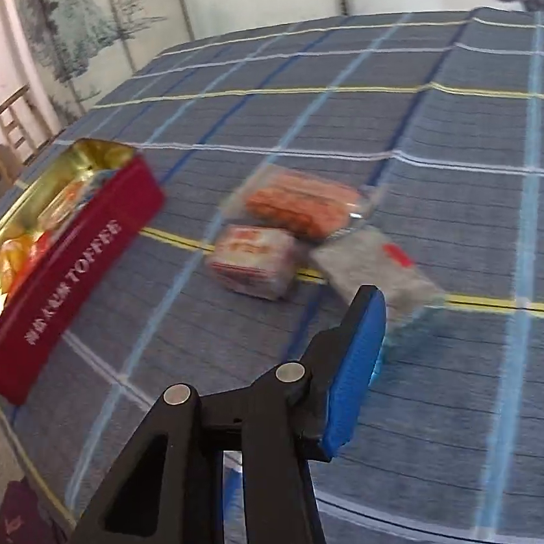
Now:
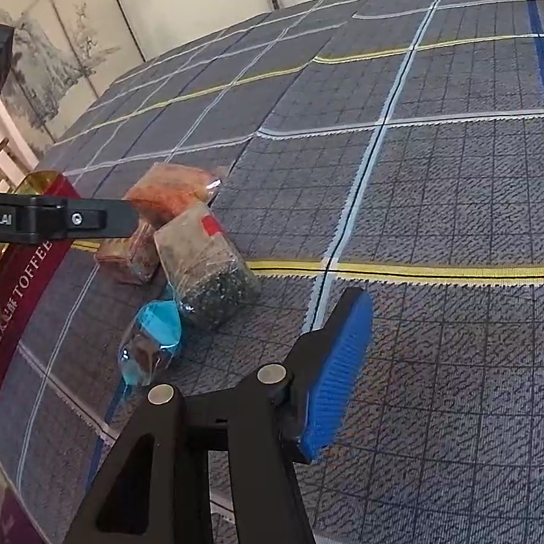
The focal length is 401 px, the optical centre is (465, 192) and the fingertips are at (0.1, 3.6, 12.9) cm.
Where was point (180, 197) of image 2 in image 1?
[327, 212]
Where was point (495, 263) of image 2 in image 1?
out of view
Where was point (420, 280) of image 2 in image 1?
out of view
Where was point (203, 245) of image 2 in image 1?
[398, 276]
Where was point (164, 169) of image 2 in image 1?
[287, 174]
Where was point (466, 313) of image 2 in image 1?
out of view
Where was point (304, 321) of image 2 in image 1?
[506, 354]
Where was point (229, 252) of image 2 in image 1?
[433, 287]
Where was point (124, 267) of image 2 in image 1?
[261, 282]
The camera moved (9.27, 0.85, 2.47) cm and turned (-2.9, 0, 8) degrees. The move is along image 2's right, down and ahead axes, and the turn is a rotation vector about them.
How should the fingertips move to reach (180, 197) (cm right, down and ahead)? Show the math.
Same point in image 1: (327, 212)
Lens distortion: too large to triangulate
Depth ≈ 19.5 cm
Right of the camera ≈ -17.0 cm
Down from the camera ≈ 0.3 cm
From the fingertips = (right, down, depth) − fingertips = (-17.0, 0.3, 19.5) − (0.1, 3.6, 12.9) = (-17.1, -3.3, 6.6) cm
Between the fingers? no
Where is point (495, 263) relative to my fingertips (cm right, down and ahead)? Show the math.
Same point in image 1: out of view, so can't triangulate
Depth ≈ 15.5 cm
Right of the camera = (x − centre x) × depth ÷ focal length = (495 − 465) × 15.5 ÷ 401 = 1.2 cm
Down from the camera = (y − centre y) × depth ÷ focal length = (263 − 192) × 15.5 ÷ 401 = 2.7 cm
From the fingertips = (right, down, depth) − fingertips = (1.2, 2.7, 15.5) − (0.1, 3.6, 12.9) = (1.1, -0.9, 2.6) cm
Between the fingers? no
